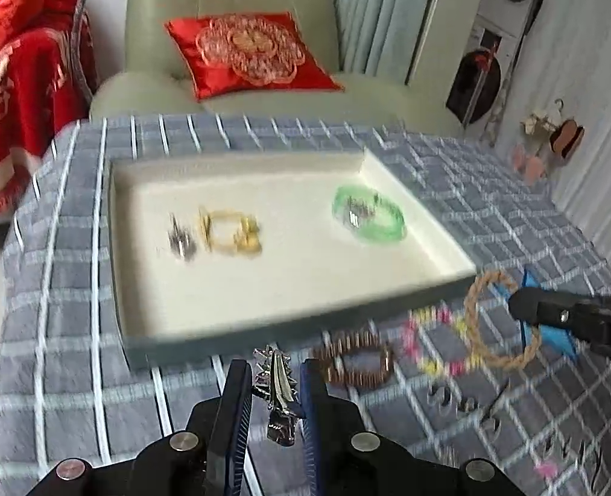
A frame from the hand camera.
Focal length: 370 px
Tell which is farther away: the checked cloth seen at (79, 345) or the silver hair clip seen at (277, 396). Tell me briefly.
The checked cloth, by depth.
Please verify whether the lens is less than 20 centimeters from pixel (461, 235).
no
Let me check the distance from the checked cloth seen at (79, 345) to pixel (129, 87). Tell me briefly.
Around 69.4 centimeters, point to point.
Camera-to-pixel (129, 87) range? Tell me briefly.
It's roughly 70.2 centimeters from the lens.
Verify: pixel (265, 128) has smaller depth from the camera than pixel (23, 335).
no
At what distance from the camera does pixel (52, 75) appear? Tell me briefly.
It's about 62.7 centimeters away.
